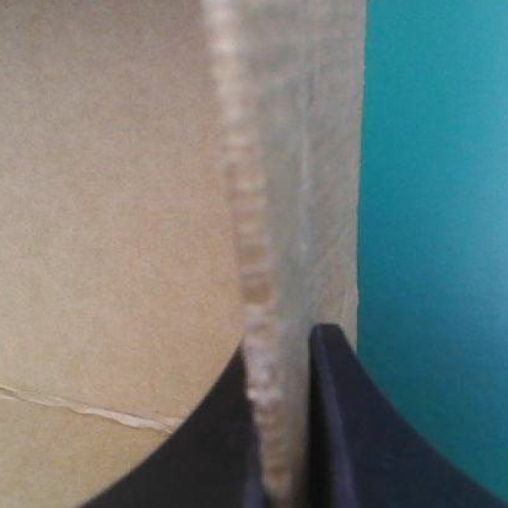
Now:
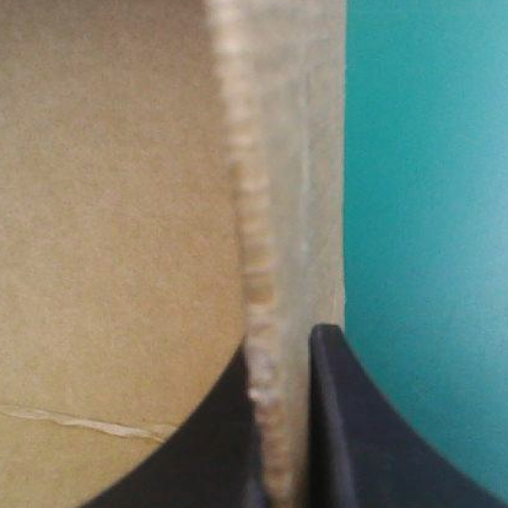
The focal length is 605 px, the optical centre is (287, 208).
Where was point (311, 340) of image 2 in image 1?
on the gripper
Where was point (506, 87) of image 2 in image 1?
[480, 9]
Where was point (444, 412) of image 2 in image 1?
[423, 290]
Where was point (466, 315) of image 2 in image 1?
[443, 210]
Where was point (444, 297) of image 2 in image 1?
[425, 196]
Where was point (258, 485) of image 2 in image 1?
on the gripper
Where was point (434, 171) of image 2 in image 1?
[418, 90]
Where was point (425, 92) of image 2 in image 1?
[410, 21]
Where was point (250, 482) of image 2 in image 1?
on the gripper
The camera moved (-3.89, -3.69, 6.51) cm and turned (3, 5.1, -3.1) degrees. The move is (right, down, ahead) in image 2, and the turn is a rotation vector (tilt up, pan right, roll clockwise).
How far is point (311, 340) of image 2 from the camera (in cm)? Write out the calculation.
Match in image 1: it moves with the camera, so can't triangulate
Depth ≈ 10.9 cm
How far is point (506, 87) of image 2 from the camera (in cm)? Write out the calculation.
Match in image 1: (480, 9)
Lens distortion: small
Corrected for the turn = (480, 9) rotated by (-3, -5.1, 3.1) degrees = (429, 57)
Disparity in x = 429 − 506 = -77 px
Pixels from centre = 429 − 287 = 142 px
Depth = (focal length × move right − pixels from centre × move ahead) / disparity = (605 × (-3.89) − 142 × 6.51) / (-77) = (-2353.45 − 924.42) / (-77) = -3277.87 / (-77) = 42.6 cm
